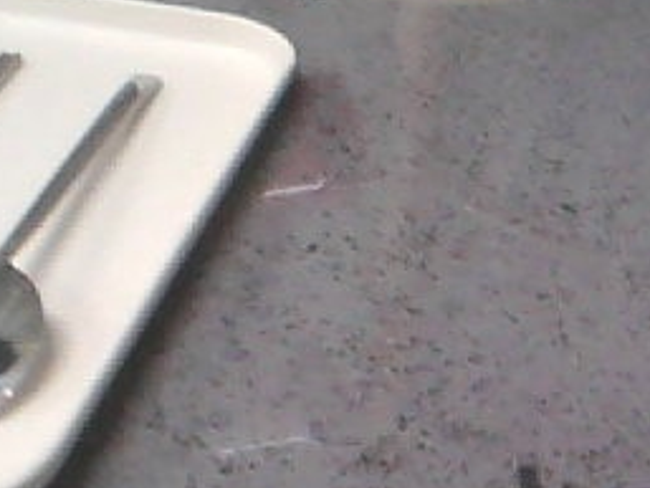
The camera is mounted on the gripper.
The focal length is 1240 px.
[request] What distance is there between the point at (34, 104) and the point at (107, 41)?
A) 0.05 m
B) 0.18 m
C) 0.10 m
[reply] A
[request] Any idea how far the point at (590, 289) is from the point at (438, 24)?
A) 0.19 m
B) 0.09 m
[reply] A
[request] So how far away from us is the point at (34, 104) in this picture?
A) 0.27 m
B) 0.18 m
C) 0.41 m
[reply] C
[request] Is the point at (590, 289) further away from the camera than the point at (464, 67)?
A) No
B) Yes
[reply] A
